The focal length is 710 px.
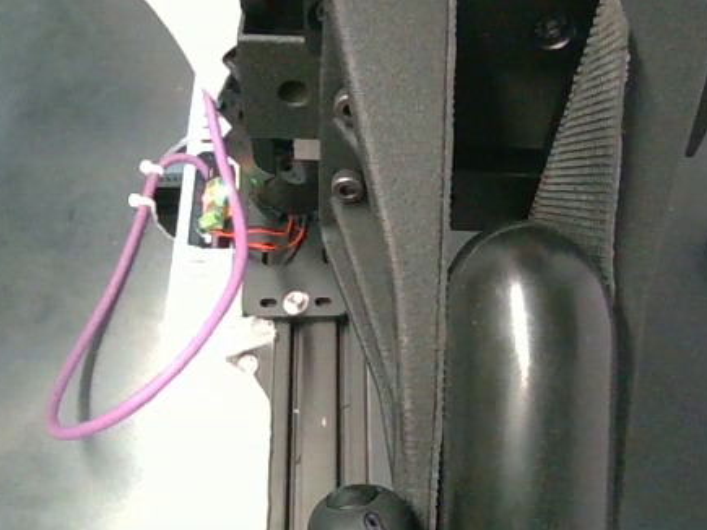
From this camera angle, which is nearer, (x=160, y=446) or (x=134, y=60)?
(x=160, y=446)

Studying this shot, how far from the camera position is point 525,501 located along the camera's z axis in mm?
100

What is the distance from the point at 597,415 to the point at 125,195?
45.0cm

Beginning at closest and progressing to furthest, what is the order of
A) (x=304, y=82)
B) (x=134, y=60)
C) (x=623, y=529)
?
(x=304, y=82)
(x=623, y=529)
(x=134, y=60)

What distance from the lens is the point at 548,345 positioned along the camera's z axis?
4.04 inches

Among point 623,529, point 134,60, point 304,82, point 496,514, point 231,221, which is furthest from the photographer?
point 134,60

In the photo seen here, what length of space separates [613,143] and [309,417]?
346mm

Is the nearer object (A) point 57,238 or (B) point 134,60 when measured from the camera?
(A) point 57,238

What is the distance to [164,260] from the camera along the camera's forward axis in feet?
1.576

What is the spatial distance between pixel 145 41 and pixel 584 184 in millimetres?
517

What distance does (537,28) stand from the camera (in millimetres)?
126

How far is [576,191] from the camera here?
0.401 feet

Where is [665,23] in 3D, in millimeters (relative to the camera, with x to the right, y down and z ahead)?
(54, -42, 117)

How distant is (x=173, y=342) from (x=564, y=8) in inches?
14.86

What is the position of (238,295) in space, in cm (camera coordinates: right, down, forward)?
(-7.5, 1.9, 46.7)

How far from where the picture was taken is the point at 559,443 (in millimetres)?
101

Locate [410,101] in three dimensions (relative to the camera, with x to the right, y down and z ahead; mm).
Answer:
(9, -26, 111)

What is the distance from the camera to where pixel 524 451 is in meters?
0.101

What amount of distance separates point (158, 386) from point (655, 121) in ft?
1.171

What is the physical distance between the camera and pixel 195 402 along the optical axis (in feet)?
1.437

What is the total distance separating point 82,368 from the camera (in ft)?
1.474

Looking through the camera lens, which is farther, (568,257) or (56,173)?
(56,173)

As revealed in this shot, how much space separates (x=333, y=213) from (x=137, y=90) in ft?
1.488
